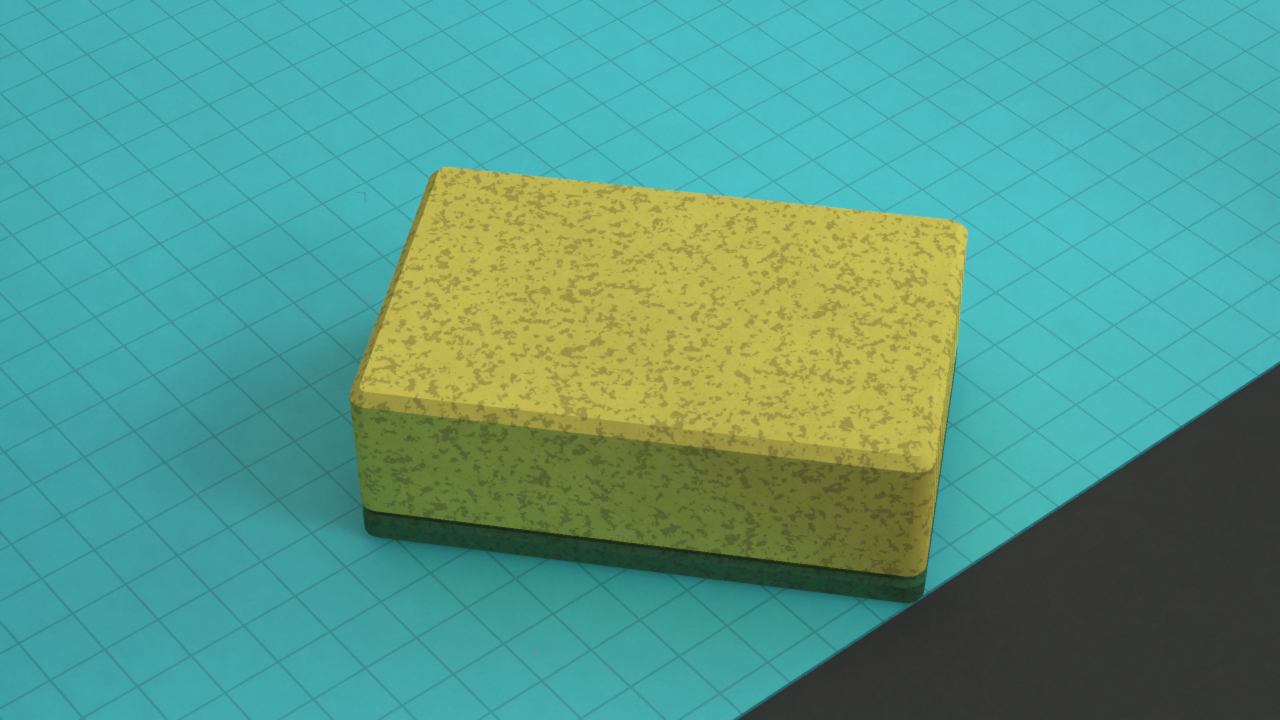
I'd like the distance from the camera to the sponge at (664, 383). Report lengths in cm. Digits only. 48.0
Is the spot at (1064, 526) nearer than 77 centimetres to the camera or not? Yes or no? Yes.
Depth to the spot at (768, 246), please. Report lengths in cm. Digits only. 50.6
How far is the sponge at (664, 383) to the spot at (630, 649), in cm? Digits only. 4.7
What depth would a depth sensor at the camera report for the spot at (633, 320), in cm? Digits only. 49.2
So how far away from us is the spot at (630, 649) in this picture, in cm? Digits only. 48.3
